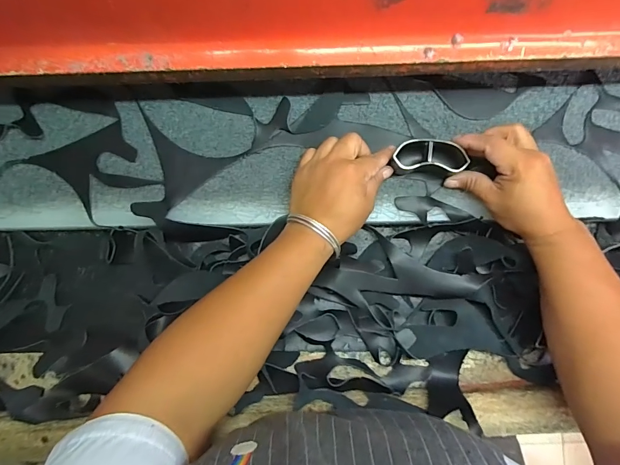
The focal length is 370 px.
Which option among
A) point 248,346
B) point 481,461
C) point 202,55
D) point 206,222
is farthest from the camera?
point 206,222

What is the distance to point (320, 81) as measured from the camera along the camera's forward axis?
0.425 metres

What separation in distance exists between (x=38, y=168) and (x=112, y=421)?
300 millimetres

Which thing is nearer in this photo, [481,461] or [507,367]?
[481,461]

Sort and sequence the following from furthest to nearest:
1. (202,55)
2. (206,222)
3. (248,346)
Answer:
(206,222), (202,55), (248,346)

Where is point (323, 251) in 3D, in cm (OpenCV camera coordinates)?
(1.3, 1.8, 35.9)

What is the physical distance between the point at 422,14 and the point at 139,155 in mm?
324

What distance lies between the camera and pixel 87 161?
409mm

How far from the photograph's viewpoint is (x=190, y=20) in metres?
0.326

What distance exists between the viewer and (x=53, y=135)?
41.0 centimetres

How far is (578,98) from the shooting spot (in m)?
0.433

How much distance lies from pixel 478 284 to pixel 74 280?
46.2 centimetres

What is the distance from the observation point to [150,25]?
1.080 feet

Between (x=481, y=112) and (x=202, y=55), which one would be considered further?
(x=481, y=112)

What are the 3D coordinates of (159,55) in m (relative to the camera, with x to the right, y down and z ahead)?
(-0.144, -0.169, 0.353)

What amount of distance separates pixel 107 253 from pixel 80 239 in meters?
0.041

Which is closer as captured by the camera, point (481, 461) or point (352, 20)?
point (481, 461)

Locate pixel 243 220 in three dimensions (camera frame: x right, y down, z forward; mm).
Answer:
(-74, -13, 413)

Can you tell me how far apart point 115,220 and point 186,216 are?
0.077 meters

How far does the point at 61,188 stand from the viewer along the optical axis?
406 millimetres

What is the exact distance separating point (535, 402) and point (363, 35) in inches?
16.41

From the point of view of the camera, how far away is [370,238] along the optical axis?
45.2 centimetres

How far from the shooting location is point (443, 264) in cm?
43.8
